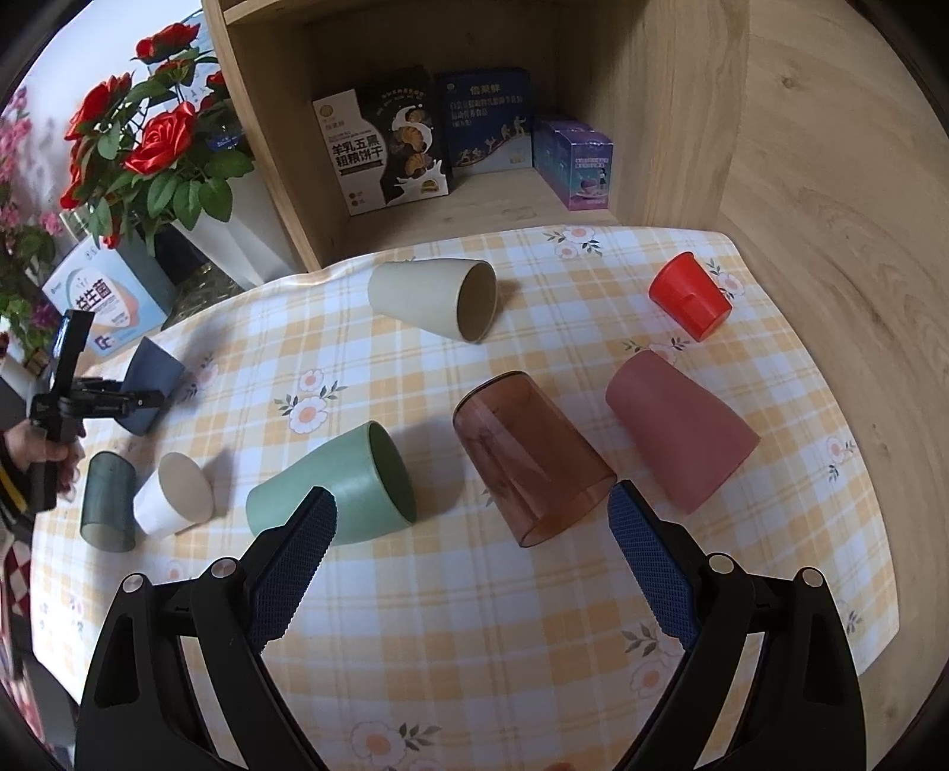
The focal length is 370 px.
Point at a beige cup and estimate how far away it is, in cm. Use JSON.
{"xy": [449, 298], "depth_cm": 27.3}
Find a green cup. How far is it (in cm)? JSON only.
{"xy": [360, 467], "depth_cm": 19.0}
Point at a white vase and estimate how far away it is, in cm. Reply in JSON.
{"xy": [248, 247], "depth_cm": 35.8}
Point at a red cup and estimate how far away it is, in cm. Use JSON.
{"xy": [683, 290], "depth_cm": 27.6}
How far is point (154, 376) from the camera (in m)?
0.30
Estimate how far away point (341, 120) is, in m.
0.40
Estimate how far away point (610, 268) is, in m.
0.36
